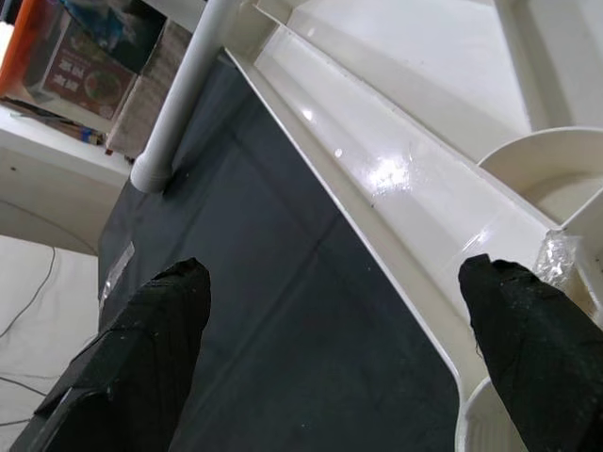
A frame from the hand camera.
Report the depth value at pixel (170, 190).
50.5 centimetres
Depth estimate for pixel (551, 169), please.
14.1 centimetres
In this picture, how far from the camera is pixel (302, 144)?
24.4 centimetres
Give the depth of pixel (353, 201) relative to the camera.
20.0 centimetres
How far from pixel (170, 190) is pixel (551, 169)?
45.3 centimetres
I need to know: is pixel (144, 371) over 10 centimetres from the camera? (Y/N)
N
